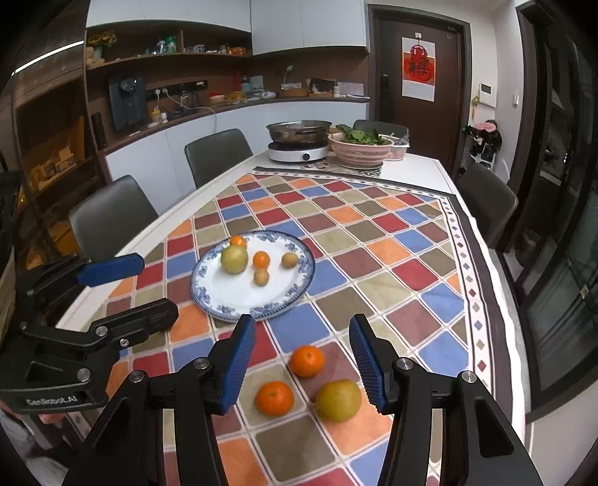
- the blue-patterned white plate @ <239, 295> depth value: 35.5 centimetres.
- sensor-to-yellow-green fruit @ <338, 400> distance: 19.2 centimetres.
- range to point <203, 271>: 39.1 centimetres.
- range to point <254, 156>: 97.9 centimetres.
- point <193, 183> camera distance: 125.7 centimetres.
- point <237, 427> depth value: 20.3 centimetres.
